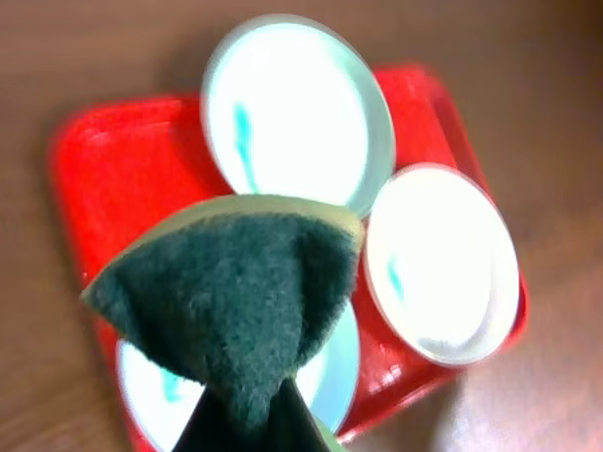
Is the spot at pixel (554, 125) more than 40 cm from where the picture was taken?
Yes.
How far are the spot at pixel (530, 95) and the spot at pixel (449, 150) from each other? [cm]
19.6
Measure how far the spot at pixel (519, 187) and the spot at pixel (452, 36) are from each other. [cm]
20.7
